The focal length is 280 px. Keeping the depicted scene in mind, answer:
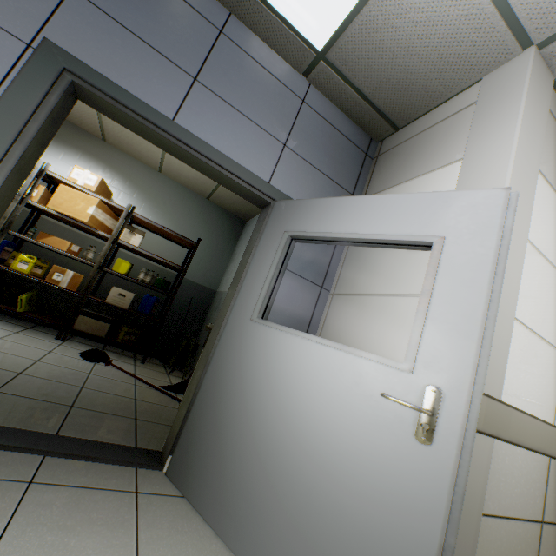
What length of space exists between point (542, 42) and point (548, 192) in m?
0.92

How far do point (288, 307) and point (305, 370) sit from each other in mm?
871

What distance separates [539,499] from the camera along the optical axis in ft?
5.25

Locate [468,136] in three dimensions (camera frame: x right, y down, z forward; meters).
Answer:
(1.30, -0.96, 1.89)

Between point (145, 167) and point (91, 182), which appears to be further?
point (145, 167)

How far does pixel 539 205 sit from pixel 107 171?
593 cm

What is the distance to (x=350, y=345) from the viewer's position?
2039 mm

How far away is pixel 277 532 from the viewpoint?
4.14 ft

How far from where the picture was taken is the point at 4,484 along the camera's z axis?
128cm

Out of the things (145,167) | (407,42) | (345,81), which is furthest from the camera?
(145,167)

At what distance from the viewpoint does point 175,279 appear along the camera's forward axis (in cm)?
543

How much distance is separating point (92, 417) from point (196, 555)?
1414 mm

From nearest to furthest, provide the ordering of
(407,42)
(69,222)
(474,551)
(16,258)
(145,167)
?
1. (474,551)
2. (407,42)
3. (16,258)
4. (69,222)
5. (145,167)

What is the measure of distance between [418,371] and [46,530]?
1677 mm

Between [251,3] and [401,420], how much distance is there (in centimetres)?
291

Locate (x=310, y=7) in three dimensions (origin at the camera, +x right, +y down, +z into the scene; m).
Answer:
(0.23, -1.93, 1.98)

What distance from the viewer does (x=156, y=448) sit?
81.8 inches

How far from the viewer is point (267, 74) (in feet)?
7.64

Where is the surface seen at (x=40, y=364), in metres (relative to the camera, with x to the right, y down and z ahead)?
(-2.44, 0.89, 2.85)

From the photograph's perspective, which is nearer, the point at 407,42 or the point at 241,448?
the point at 241,448

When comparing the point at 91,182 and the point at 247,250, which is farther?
the point at 91,182

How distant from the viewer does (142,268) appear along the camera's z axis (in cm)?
521

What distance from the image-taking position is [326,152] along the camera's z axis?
8.46 ft
